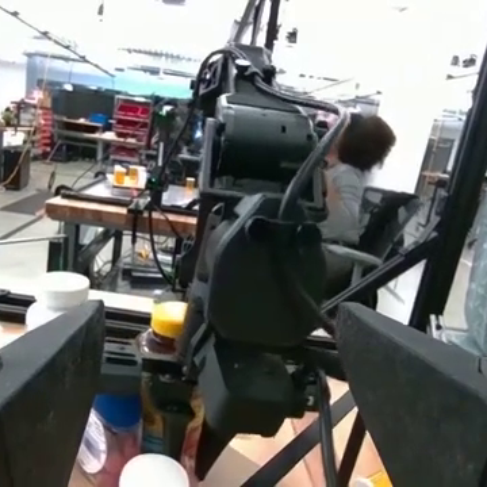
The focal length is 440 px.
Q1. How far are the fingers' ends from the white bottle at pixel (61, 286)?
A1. About 13.6 inches from the white bottle at pixel (61, 286).

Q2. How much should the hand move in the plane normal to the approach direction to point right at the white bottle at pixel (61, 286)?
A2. The in-plane displacement from the gripper axis to the white bottle at pixel (61, 286) amounts to 5.4 inches left and 5.0 inches down.

